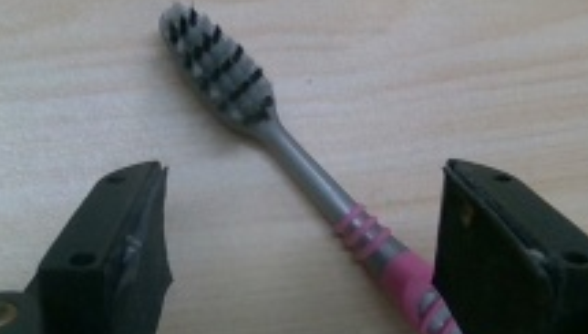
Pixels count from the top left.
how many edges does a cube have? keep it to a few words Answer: twelve edges
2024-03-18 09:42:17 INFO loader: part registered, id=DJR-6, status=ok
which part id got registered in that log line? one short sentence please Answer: the registered part id is DJR-6.
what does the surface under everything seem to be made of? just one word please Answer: wood
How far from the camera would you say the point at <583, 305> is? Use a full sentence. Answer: The point at <583, 305> appears at a camera distance of 2.8 inches.
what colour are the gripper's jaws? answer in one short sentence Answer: the gripper's jaws are black.
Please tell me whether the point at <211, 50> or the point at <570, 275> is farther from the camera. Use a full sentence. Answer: Of the point at <211, 50> and the point at <570, 275>, the more remote from the camera is the point at <211, 50>.
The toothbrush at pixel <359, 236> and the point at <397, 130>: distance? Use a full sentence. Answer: The estimated distance from the point at <397, 130> to the toothbrush at pixel <359, 236> is 1.2 inches.
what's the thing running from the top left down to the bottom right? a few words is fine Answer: a toothbrush
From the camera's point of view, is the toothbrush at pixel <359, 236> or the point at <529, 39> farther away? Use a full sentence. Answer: Seen from the camera, of the point at <529, 39> and the toothbrush at pixel <359, 236> the further one is the point at <529, 39>.
